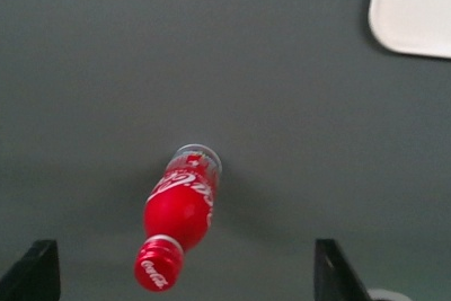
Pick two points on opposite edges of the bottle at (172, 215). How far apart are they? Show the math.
Physical size ≈ 5.1 cm
Edges: (146, 200), (204, 234)
Size in pixels = √((204 − 146)² + (234 − 200)²) = 67 px
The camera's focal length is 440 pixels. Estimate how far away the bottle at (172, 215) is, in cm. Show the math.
Depth = focal length × physical size / size in pixels = 440 × 5.1 / 67 = 33.5 cm
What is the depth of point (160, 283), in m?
0.270
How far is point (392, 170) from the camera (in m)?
0.426
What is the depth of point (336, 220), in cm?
44.1
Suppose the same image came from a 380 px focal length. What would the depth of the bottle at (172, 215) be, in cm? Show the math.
Depth = focal length × physical size / size in pixels = 380 × 5.1 / 67 = 28.9 cm
